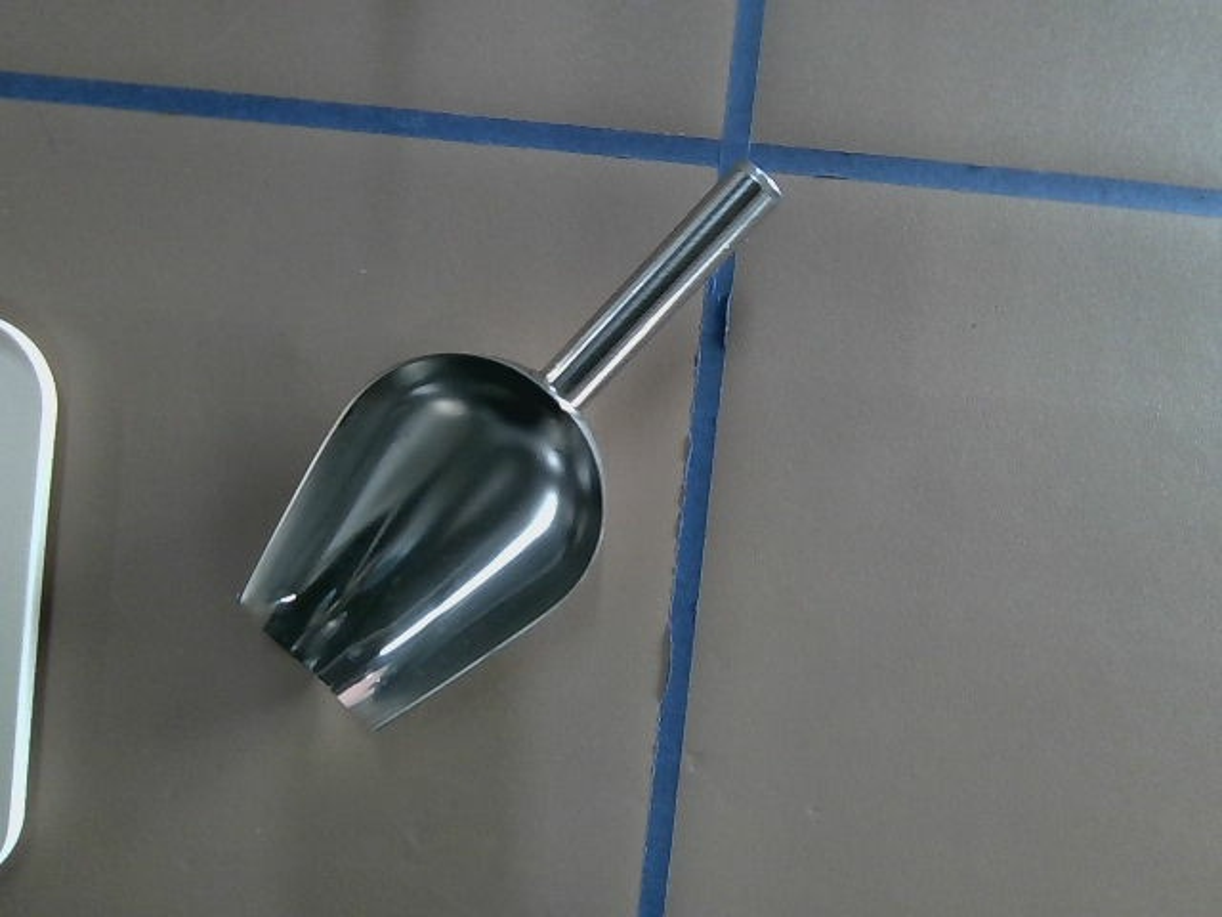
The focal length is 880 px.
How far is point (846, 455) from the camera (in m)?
0.332
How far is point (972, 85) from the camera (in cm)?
32.5
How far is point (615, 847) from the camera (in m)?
0.341
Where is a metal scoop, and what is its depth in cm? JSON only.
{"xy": [443, 520], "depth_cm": 30.6}
